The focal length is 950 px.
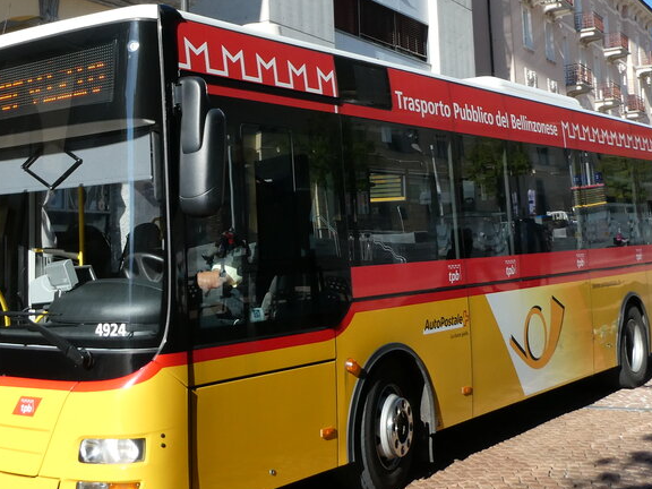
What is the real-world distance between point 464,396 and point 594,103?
4342cm

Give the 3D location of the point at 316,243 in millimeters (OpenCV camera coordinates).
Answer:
(-63, -7, 5788)

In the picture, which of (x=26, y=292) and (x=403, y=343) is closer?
(x=26, y=292)

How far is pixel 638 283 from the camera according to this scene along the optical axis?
36.4ft

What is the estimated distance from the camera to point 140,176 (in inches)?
186

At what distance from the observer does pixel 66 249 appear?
4981 mm

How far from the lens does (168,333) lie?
467 cm

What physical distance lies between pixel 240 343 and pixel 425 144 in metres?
2.65

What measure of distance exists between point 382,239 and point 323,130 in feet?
3.02

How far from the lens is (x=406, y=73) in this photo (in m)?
7.07

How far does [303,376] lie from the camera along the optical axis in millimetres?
5610

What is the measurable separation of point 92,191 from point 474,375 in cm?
370

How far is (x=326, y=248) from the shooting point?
19.3 feet

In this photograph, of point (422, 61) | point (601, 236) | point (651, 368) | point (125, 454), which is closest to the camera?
point (125, 454)

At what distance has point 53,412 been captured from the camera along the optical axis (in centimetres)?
474

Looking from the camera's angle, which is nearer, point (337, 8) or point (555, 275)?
point (555, 275)

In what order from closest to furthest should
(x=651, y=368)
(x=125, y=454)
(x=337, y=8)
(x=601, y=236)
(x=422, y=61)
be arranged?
(x=125, y=454)
(x=601, y=236)
(x=651, y=368)
(x=337, y=8)
(x=422, y=61)

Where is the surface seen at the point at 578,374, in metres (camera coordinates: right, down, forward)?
(2.33, 1.19, 9.36)

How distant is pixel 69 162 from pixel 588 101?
148ft

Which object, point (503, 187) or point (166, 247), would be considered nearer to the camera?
point (166, 247)

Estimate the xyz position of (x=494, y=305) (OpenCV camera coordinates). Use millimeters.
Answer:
(1315, 467, 7843)

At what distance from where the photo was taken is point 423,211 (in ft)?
23.0

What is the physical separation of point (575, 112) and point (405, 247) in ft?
13.4
